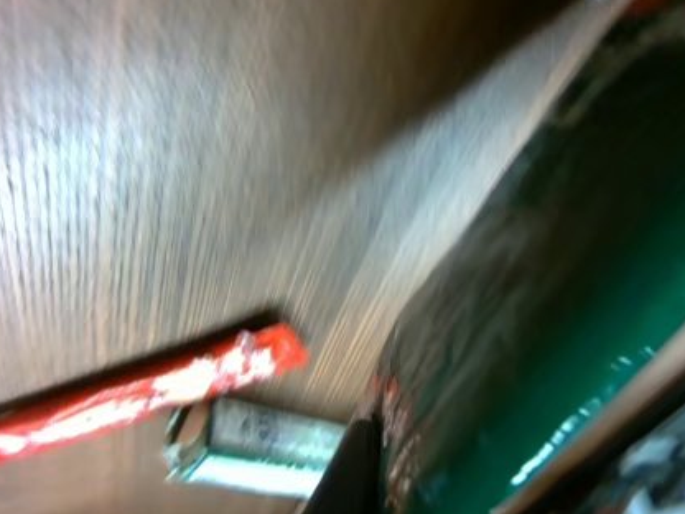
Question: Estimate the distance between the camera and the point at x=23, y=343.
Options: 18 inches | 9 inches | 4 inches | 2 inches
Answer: 9 inches

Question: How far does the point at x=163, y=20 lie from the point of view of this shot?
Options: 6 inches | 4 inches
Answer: 6 inches

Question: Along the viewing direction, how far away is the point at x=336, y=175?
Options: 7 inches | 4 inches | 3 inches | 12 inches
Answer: 7 inches

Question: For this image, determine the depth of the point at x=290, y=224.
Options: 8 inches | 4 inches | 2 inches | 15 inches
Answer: 8 inches

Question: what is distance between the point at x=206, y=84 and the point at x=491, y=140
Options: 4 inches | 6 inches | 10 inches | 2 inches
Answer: 4 inches

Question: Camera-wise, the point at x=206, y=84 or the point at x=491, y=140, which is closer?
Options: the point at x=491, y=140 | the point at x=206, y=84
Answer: the point at x=206, y=84

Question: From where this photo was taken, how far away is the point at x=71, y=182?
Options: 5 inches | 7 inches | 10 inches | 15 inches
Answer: 7 inches

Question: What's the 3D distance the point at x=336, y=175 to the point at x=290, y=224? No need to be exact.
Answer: 1 inch

